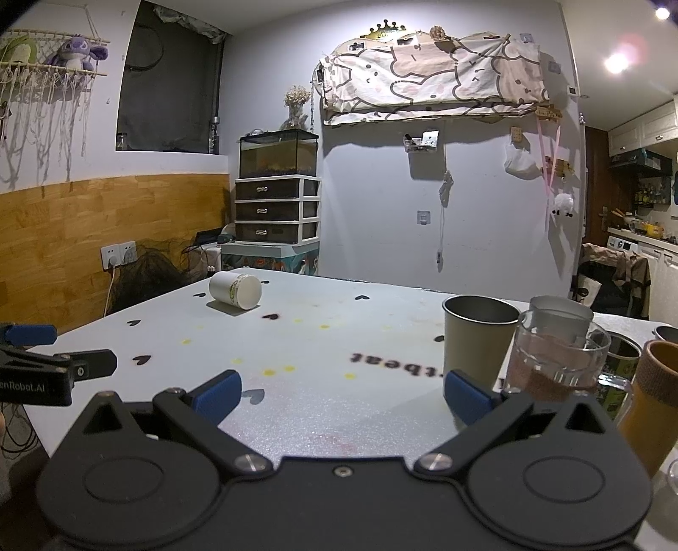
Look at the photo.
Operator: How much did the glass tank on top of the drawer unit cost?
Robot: I can't tell its price from the photo.
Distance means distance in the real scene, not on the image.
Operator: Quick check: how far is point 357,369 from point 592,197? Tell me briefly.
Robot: distance from point 357,369 to point 592,197 is roughly 3.44m
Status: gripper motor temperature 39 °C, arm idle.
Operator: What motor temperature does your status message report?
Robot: 39 °C
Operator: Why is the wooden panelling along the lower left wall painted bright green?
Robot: It isn't green; the panelling is a yellowish-brown wood colour.
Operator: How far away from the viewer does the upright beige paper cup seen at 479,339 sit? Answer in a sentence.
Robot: The distance between the lens and the upright beige paper cup seen at 479,339 is 0.27m.
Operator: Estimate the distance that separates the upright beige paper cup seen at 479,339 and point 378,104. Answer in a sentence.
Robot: The Euclidean distance from the upright beige paper cup seen at 479,339 to point 378,104 measures 1.18m.
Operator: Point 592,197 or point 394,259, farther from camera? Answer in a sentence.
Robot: Comparing point 592,197 with point 394,259, the object at greater depth is point 592,197.
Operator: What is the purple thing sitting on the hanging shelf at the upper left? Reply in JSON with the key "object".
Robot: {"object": "plush toy"}
